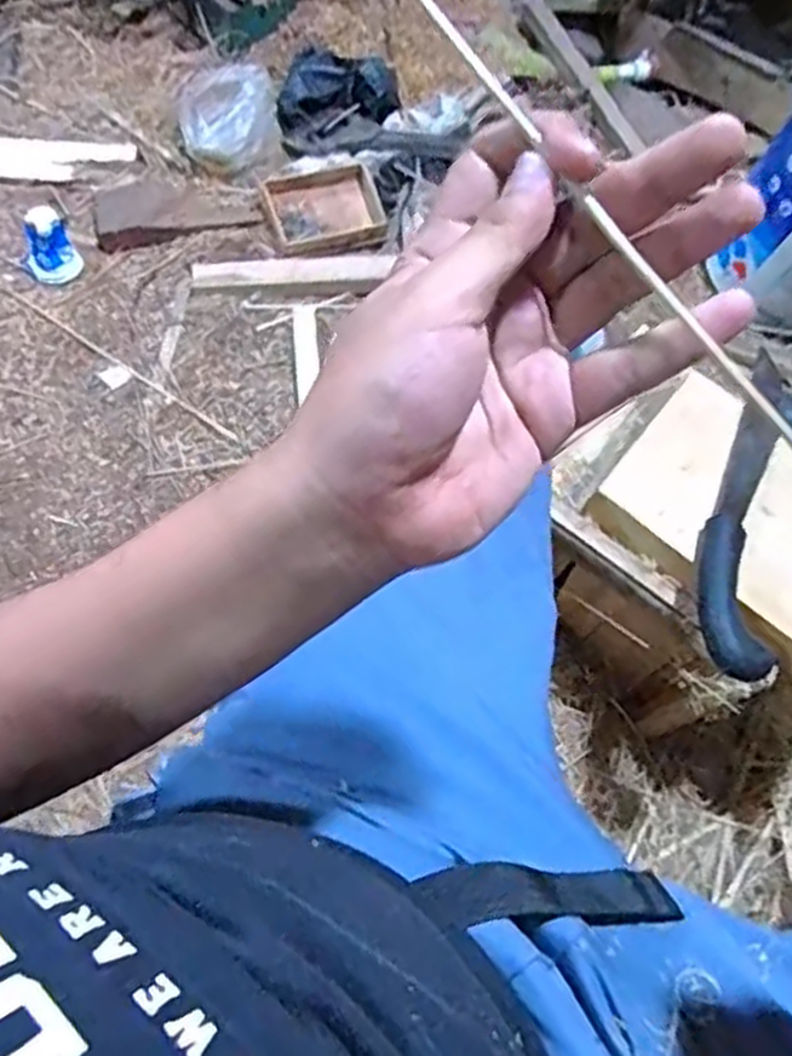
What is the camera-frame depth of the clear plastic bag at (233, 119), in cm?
127.3
